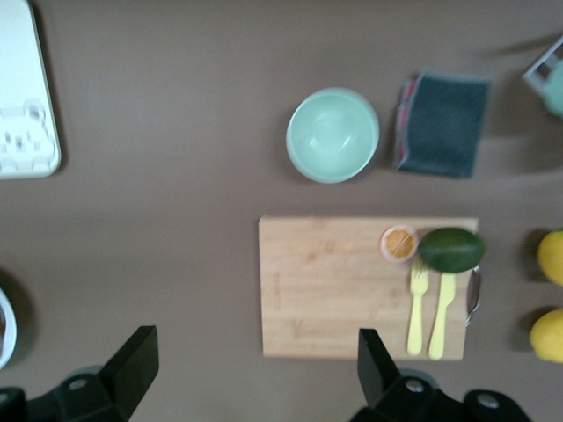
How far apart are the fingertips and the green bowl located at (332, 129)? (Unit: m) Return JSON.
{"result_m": 0.382}

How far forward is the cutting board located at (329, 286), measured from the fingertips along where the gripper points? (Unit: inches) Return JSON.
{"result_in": 14.5}

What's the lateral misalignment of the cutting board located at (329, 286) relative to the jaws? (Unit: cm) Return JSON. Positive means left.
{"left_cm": -8.7}

